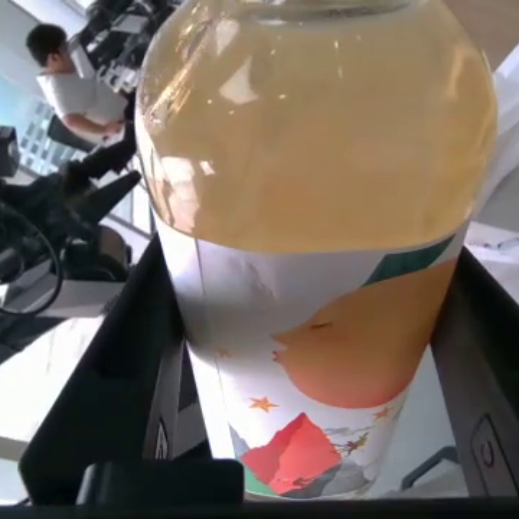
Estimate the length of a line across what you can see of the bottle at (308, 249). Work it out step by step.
Physical size ≈ 5.4 cm
Opposite edges: (163, 249), (460, 249)
Apparent size = 460 − 163 = 297 px
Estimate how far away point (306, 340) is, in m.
0.090
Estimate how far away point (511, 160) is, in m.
0.505
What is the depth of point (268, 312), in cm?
8.5
